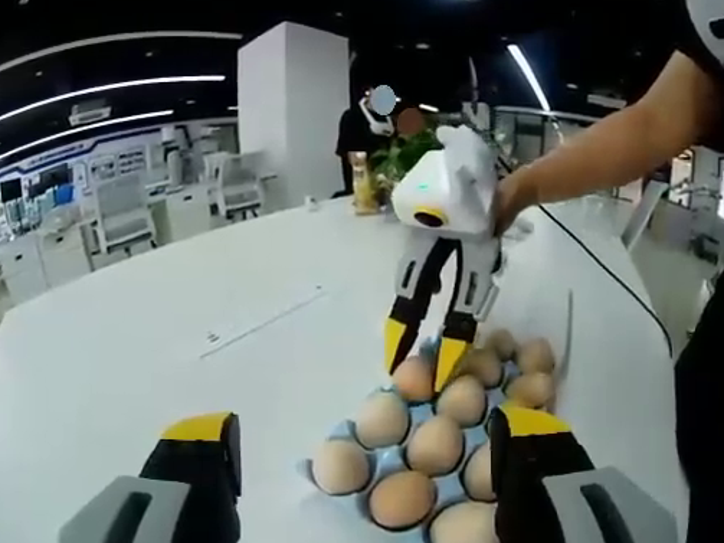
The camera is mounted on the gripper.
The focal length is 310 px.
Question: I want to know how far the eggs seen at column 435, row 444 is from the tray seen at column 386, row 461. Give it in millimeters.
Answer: 36 mm.

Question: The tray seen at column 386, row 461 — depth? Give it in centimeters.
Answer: 18.2 cm.

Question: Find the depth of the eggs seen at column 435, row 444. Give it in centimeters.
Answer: 18.1 cm.

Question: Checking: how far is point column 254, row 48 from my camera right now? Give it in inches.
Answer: 107.4 in.

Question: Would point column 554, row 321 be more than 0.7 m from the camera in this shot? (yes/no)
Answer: No.

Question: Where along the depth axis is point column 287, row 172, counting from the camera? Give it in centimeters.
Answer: 290.4 cm.

